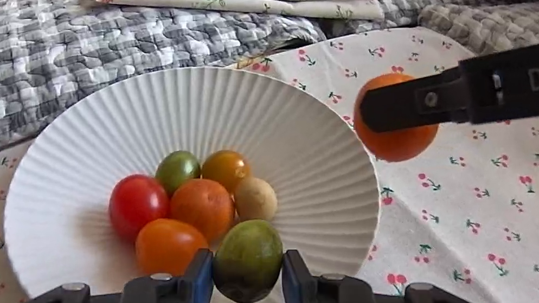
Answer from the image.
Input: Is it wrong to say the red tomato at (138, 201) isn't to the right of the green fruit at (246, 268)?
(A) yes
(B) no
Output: (B) no
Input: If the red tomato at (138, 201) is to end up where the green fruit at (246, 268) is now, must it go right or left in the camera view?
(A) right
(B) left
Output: (A) right
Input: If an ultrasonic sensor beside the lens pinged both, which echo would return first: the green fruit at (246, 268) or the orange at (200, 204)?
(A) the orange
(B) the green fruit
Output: (B) the green fruit
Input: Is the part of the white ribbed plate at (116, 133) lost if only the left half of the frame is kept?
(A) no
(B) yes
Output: (A) no
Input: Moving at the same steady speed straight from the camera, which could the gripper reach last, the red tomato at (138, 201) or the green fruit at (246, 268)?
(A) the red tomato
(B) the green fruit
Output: (A) the red tomato
